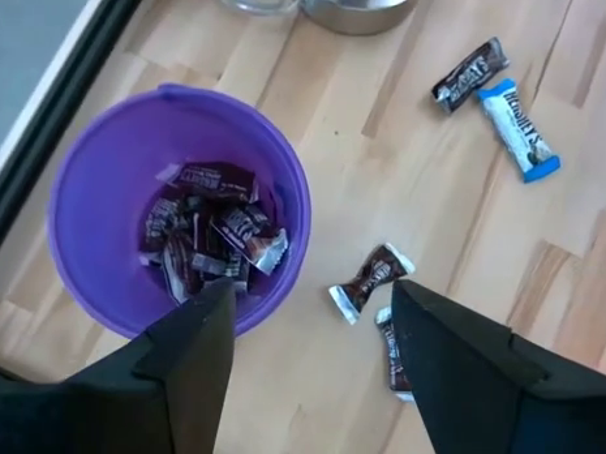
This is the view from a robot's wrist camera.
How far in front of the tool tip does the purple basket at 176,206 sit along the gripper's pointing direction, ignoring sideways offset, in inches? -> Roughly 8.5 inches.
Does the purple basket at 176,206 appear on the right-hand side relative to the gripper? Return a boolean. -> False
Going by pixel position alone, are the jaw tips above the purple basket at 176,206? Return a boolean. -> False.
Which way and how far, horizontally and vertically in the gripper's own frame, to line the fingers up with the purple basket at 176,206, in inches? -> Left: 3.5 inches / down: 1.7 inches.
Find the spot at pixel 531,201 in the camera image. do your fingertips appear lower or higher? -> Lower.
